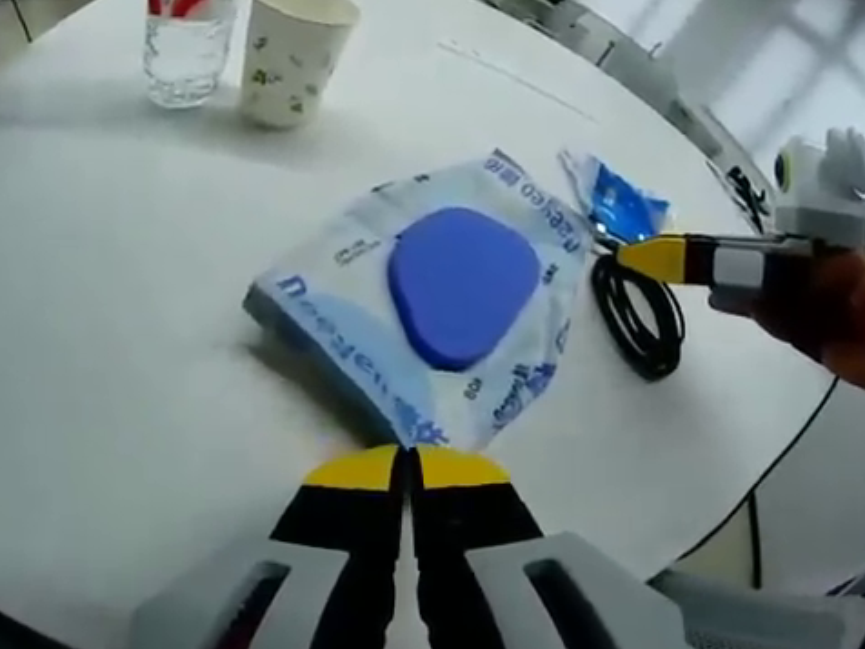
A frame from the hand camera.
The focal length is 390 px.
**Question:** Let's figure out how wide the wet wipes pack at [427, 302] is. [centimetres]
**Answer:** Measured across, the wet wipes pack at [427, 302] comes to 13.6 cm.

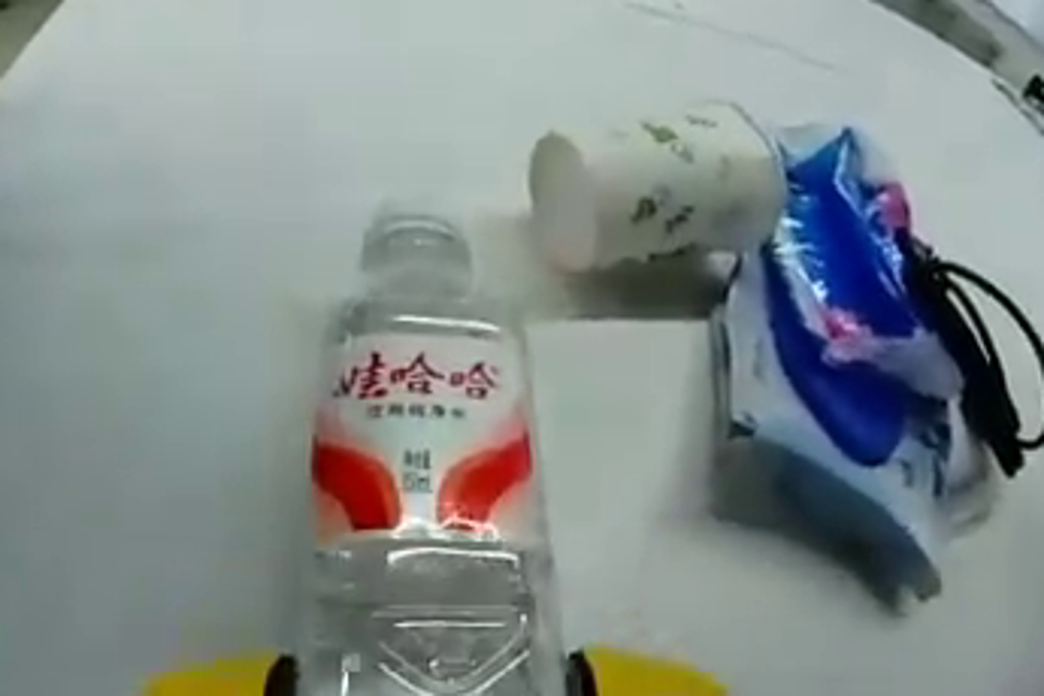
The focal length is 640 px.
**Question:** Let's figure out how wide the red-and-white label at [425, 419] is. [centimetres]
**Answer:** Measured across, the red-and-white label at [425, 419] comes to 4.6 cm.

